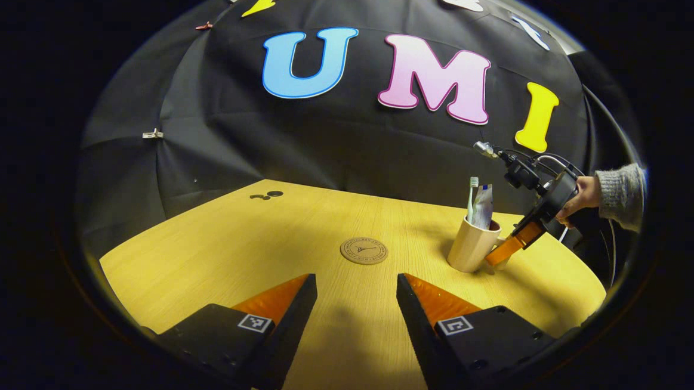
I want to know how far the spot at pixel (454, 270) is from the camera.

around 28.0 cm

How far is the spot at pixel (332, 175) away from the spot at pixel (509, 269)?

around 60.1 cm

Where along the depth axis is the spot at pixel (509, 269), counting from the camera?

around 25.0 cm

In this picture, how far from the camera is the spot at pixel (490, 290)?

around 21.0 cm

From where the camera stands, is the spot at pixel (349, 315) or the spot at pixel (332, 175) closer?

the spot at pixel (349, 315)

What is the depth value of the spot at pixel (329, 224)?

around 43.7 cm

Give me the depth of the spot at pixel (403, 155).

around 56.3 cm

